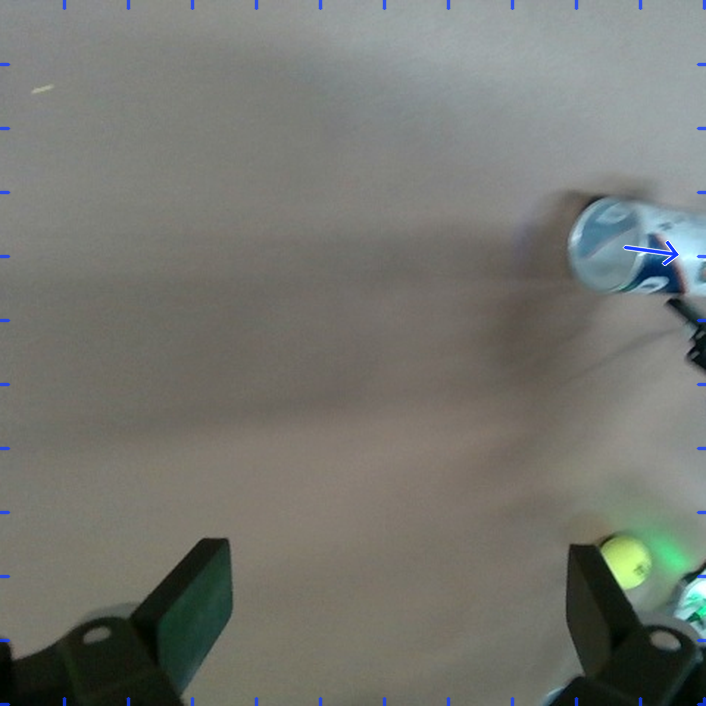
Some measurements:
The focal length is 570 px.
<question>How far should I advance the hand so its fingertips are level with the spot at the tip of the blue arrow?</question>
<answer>12.2 inches</answer>
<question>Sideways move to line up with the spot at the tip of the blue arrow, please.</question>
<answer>8.1 inches right</answer>
